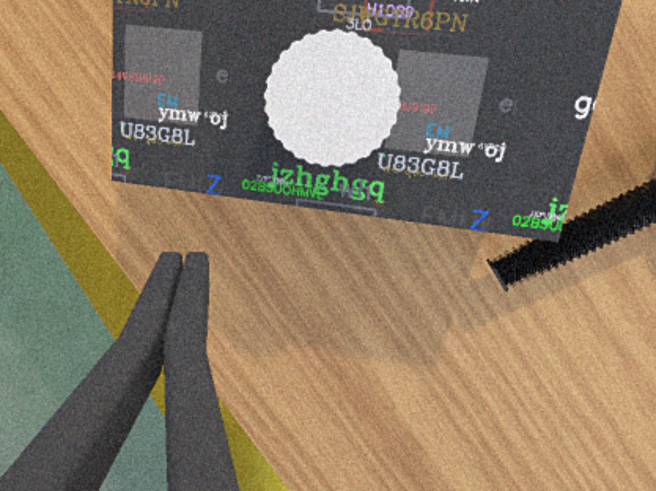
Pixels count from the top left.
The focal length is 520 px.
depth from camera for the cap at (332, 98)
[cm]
10.3 cm from the camera.
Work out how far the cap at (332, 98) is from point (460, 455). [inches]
About 6.3 in.
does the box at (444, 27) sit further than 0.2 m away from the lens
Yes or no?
No
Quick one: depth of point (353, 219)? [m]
Around 0.182 m.
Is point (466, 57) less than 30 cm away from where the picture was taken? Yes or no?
Yes
